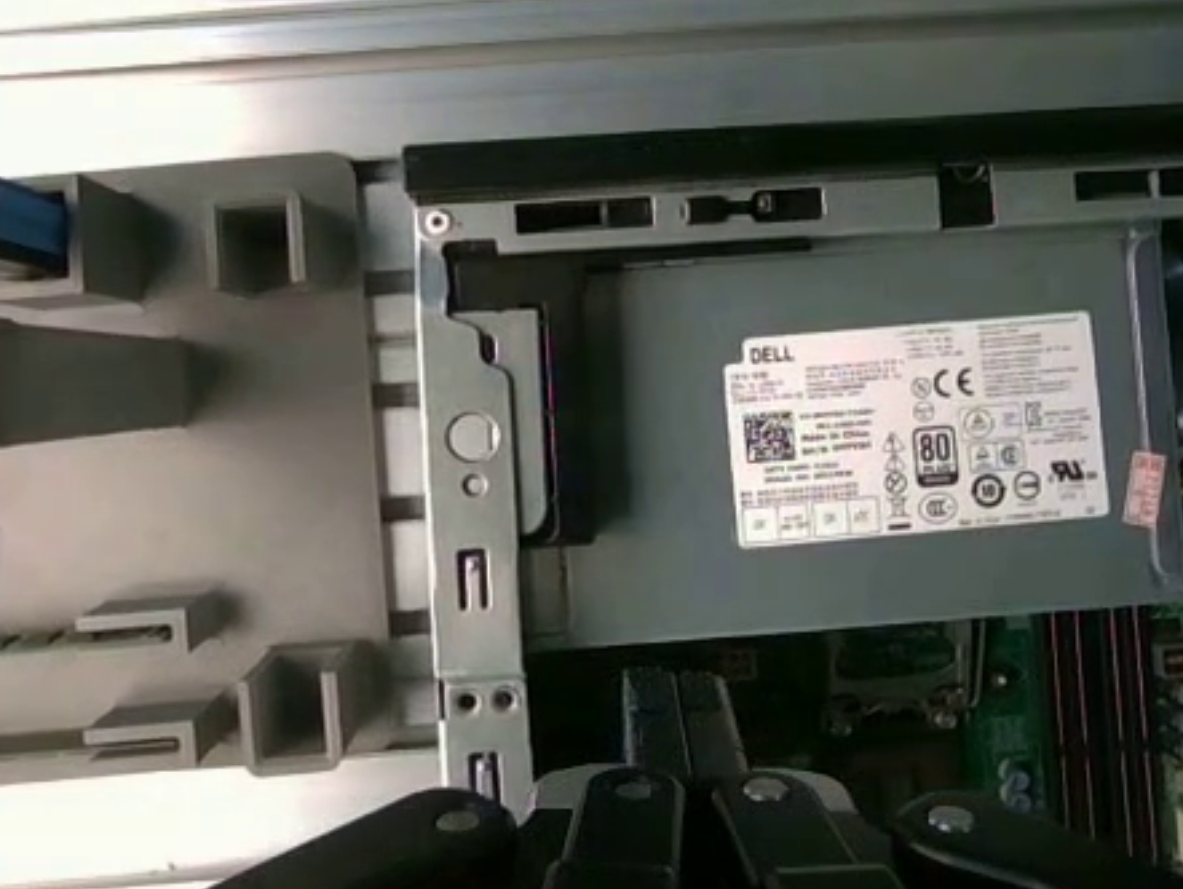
<question>Would a gripper entering from the left border of the photo reach the power supply sooner than one entering from the right border? Answer in JSON.</question>
<answer>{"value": "no"}</answer>
<question>Turning the camera which way, right or left, would fail to move the power supply toward the centre of the frame? Answer in JSON.</question>
<answer>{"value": "left"}</answer>
